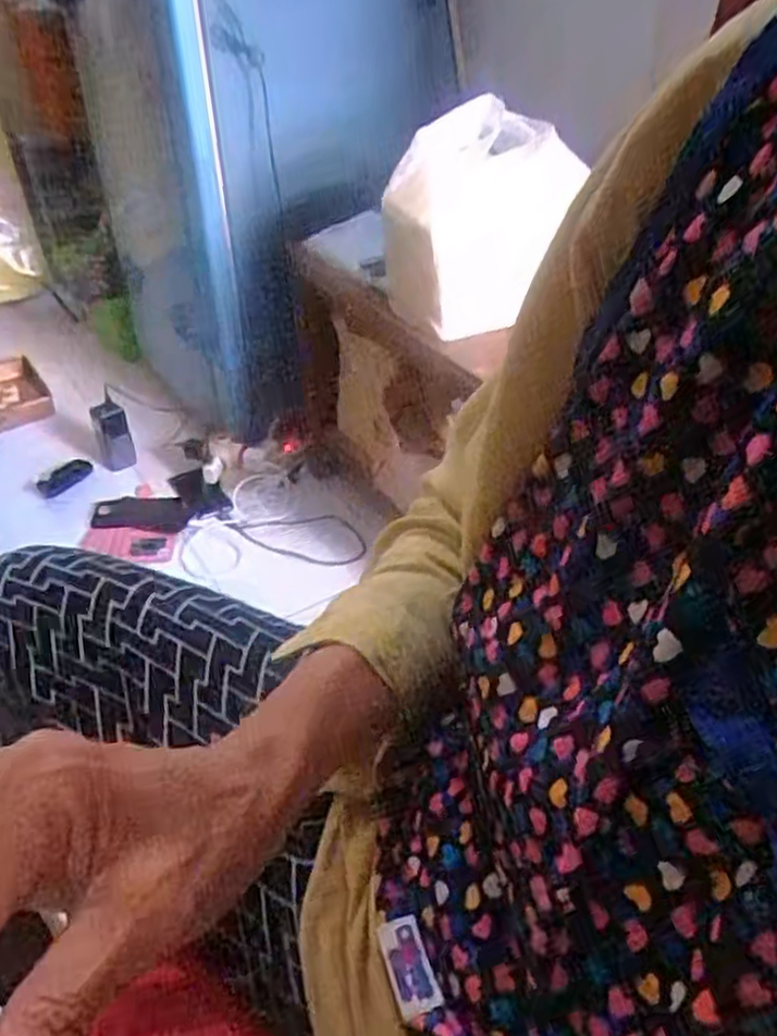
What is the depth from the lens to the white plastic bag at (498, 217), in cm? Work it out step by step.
Edge pixels: (521, 115), (415, 323)
True span across the view ≈ 30.0 cm
Apparent span = √((521 − 415)² + (323 − 115)²) = 233 px
Focal length ≈ 820 px
Distance = focal length × true span ÷ apparent span = 820 × 30.0 ÷ 233 = 105.6 cm
